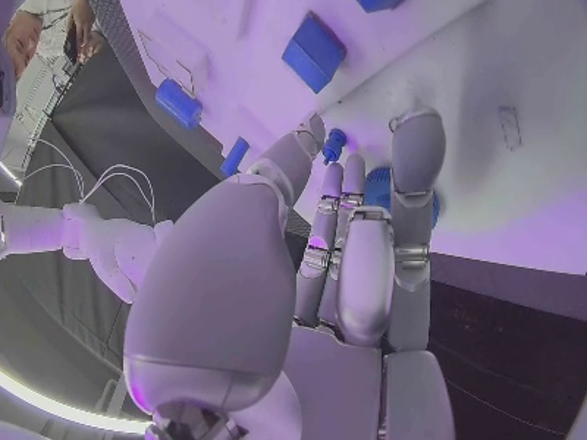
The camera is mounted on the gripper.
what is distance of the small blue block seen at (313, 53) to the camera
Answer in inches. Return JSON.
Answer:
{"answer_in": 2.8}
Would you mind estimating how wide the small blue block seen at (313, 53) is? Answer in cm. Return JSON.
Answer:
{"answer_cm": 2.1}
